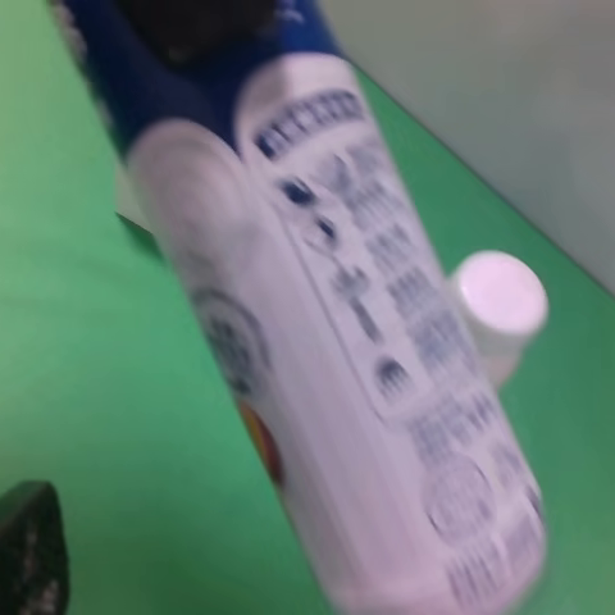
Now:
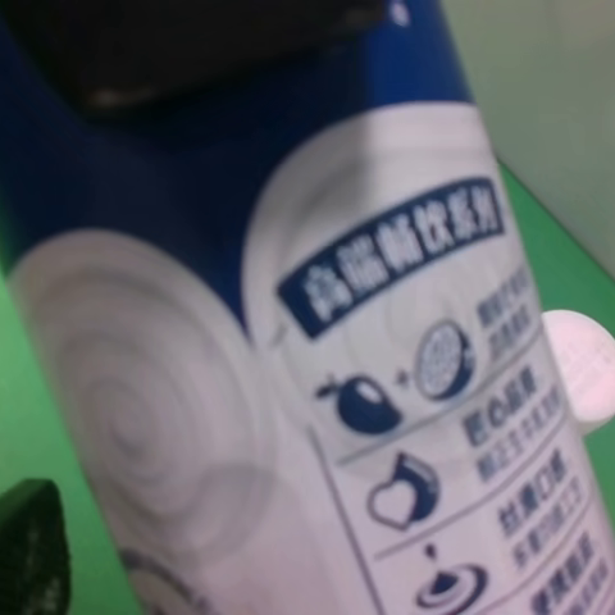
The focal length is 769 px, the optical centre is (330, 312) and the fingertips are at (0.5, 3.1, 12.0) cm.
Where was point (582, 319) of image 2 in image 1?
[506, 257]
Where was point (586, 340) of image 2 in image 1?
[510, 274]
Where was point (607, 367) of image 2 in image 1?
[527, 294]
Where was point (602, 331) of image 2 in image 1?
[526, 268]
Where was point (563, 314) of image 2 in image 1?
[492, 256]
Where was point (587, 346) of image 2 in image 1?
[511, 279]
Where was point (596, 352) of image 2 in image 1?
[518, 283]
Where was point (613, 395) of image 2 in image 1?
[530, 316]
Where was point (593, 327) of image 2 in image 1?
[517, 264]
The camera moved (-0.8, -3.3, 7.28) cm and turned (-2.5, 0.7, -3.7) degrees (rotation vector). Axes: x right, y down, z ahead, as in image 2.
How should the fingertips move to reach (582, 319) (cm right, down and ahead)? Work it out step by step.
Same point in image 1: (506, 257)
Lens distortion: small
Corrected for the turn = (506, 257) rotated by (2.5, -0.7, 3.7) degrees = (501, 235)
Shift in y = 235 - 319 = -84 px
Pixels from centre = 235 - 312 = -77 px
Depth = (focal length · move down - pixels from centre · move ahead) / shift = (769 · (-3.3) - (-77) · 7.28) / (-84) = (-2537.7 - (-560.56)) / (-84) = -1977.14 / (-84) = 23.5 cm
Right of the camera = (x - centre x) · depth / focal length = (582 - 330) · 23.5 / 769 = 7.7 cm
Down from the camera = (y - centre y) · depth / focal length = (319 - 312) · 23.5 / 769 = 0.2 cm
Offset = (right, down, depth) - fingertips = (7.7, 0.2, 23.5) - (0.5, 3.1, 12.0) = (7.2, -2.9, 11.5) cm
Between the fingers? no
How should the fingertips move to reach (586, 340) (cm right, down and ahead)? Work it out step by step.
Same point in image 1: (510, 274)
Lens distortion: small
Corrected for the turn = (510, 274) rotated by (2.5, -0.7, 3.7) degrees = (504, 252)
Shift in y = 252 - 340 = -88 px
Pixels from centre = 252 - 312 = -60 px
Depth = (focal length · move down - pixels from centre · move ahead) / shift = (769 · (-3.3) - (-60) · 7.28) / (-88) = (-2537.7 - (-436.8)) / (-88) = -2100.9 / (-88) = 23.9 cm
Right of the camera = (x - centre x) · depth / focal length = (586 - 330) · 23.9 / 769 = 8.0 cm
Down from the camera = (y - centre y) · depth / focal length = (340 - 312) · 23.9 / 769 = 0.9 cm
Offset = (right, down, depth) - fingertips = (8.0, 0.9, 23.9) - (0.5, 3.1, 12.0) = (7.5, -2.2, 11.9) cm
Between the fingers? no
